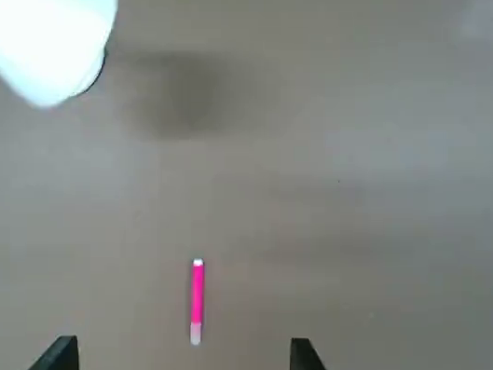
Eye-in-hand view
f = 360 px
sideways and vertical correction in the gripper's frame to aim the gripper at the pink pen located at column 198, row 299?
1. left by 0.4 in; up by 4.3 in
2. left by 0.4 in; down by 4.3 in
2
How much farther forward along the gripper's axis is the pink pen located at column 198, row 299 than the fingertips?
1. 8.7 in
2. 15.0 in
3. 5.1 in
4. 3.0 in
2
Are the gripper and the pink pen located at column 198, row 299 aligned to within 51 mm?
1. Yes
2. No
2
